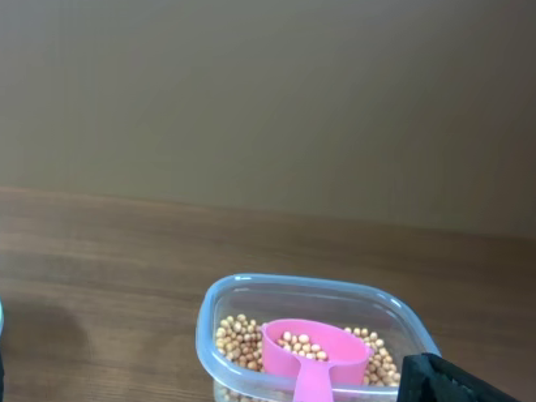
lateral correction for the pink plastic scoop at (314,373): right
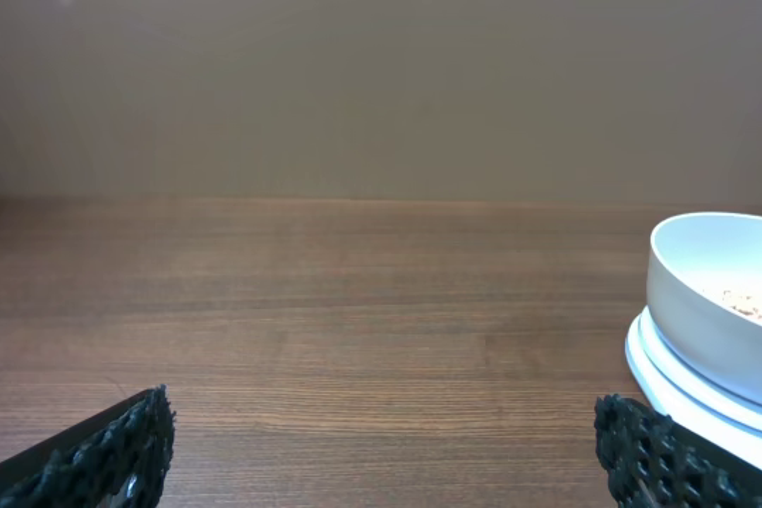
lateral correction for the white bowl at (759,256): right
